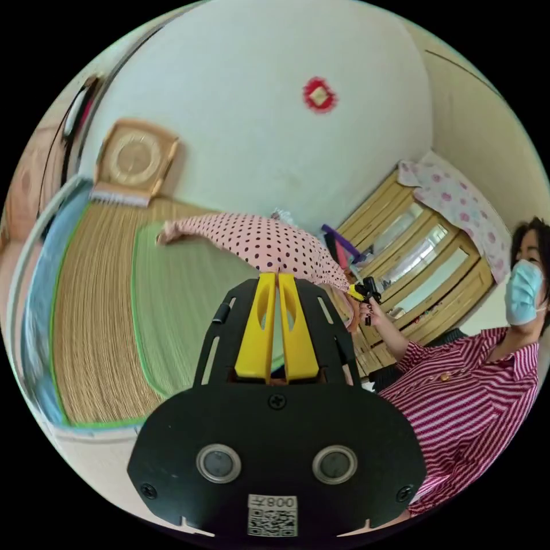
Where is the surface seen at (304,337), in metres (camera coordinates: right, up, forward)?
(0.014, -0.031, 0.075)

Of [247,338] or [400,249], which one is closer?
[247,338]

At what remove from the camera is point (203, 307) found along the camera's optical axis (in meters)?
0.51

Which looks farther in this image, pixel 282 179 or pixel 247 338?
pixel 282 179

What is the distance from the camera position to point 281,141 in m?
1.10

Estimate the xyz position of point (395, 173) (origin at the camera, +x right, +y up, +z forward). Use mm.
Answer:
(2059, 1768, 1979)

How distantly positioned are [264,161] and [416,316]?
92.21 inches

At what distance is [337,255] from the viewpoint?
70.38 inches

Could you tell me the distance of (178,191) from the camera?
3.427ft

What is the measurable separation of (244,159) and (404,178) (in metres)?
2.64

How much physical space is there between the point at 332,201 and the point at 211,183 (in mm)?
1568

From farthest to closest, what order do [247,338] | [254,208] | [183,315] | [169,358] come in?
[254,208] > [183,315] > [169,358] > [247,338]

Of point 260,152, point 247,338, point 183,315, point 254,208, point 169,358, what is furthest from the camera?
point 254,208

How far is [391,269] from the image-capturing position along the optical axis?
1.79m

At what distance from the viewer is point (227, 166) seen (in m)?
1.10

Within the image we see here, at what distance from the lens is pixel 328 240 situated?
181.5 centimetres

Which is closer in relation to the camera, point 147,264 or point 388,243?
point 147,264

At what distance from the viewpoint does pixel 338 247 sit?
1.79 m

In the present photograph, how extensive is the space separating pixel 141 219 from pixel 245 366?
809 mm

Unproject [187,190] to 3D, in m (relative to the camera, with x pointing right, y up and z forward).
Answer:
(-0.701, 0.674, 1.078)

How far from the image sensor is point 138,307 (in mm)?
358

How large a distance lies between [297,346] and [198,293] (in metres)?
0.54

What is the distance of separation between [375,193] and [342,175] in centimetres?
99.1
